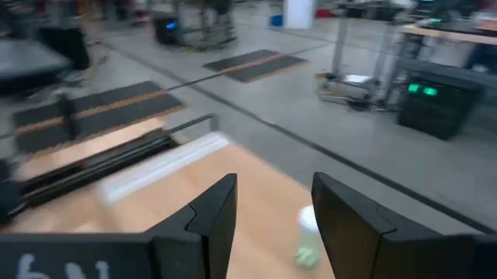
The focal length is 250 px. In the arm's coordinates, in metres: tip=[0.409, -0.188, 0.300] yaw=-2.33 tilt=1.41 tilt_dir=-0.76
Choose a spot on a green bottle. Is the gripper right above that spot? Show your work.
Green bottle: at (306, 237)
Going straight down, the gripper lands: below the image
Gap right in the image ≈ 0.036 m
Gap up in the image ≈ 0.068 m
Image right, in the arm's axes = (cos(yaw), sin(yaw)) = (cos(-2.33), sin(-2.33)) = (-0.688, -0.725)
Image up, in the arm's axes = (-sin(yaw), cos(yaw)) = (0.725, -0.688)
Move = gap right * image right + gap up * image up = 0.036 * (-0.688, -0.725) + 0.068 * (0.725, -0.688) = (0.025, -0.073) m
Goal = tip + move = (0.409, -0.188) + (0.025, -0.073) = (0.434, -0.261) m
Length of the move = sqrt(0.025^2 + (-0.073)^2) = 0.077 m
Lined up (within 0.02 m)? 0.077 >= 0.02, so no
